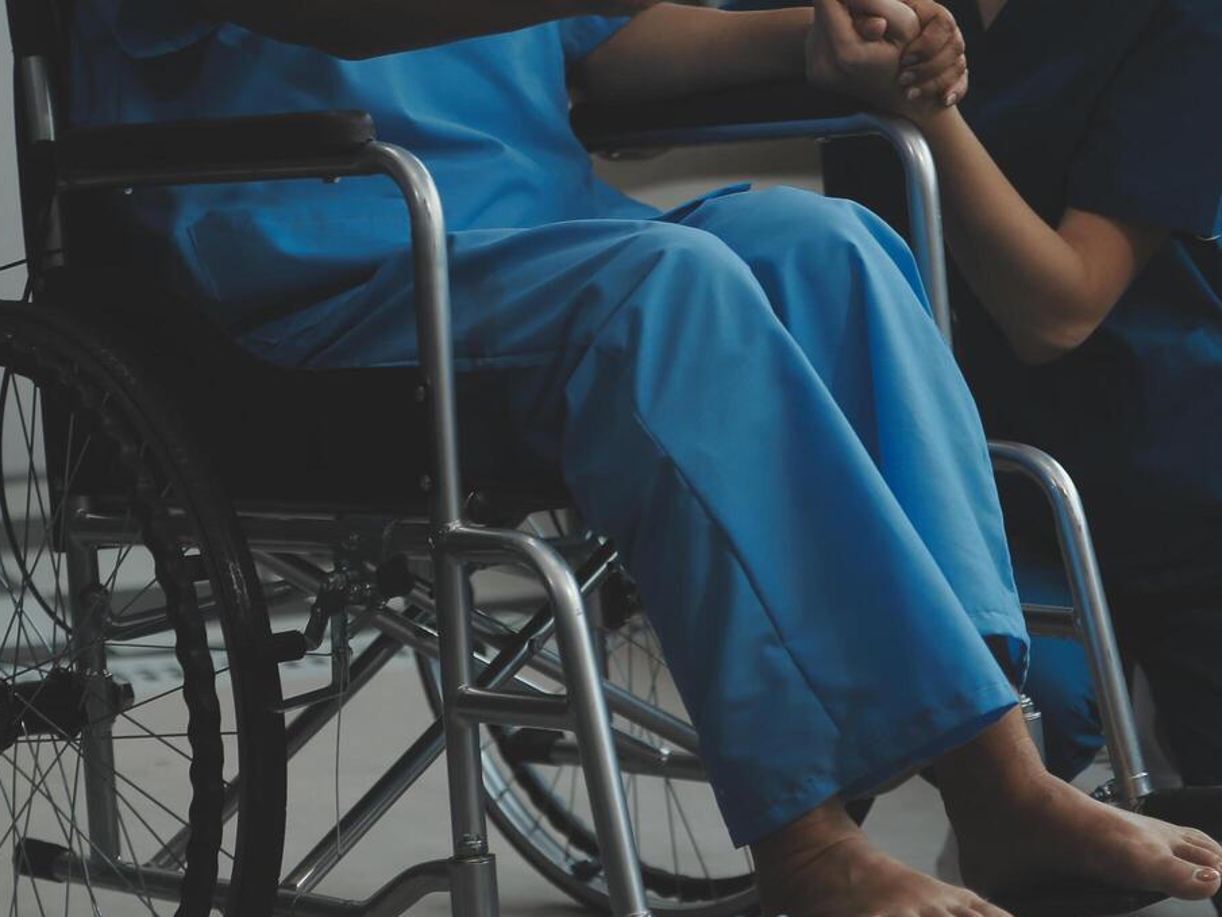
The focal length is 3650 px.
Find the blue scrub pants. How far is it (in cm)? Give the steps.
Location: (750, 469)
Edge pixels: (528, 231), (975, 731)
Apparent span = sqrt((975 - 528)^2 + (731 - 231)^2) = 671 px
Actual span: about 45.1 cm
Distance from the camera = focal length * actual span / apparent span = 3650 * 45.1 / 671 = 245.3 cm
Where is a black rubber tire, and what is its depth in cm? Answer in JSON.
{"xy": [253, 701], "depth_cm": 258.6}
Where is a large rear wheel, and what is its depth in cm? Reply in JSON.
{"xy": [38, 709], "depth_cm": 278.1}
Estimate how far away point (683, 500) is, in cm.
243.5
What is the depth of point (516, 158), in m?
2.871
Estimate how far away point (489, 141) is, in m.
2.855
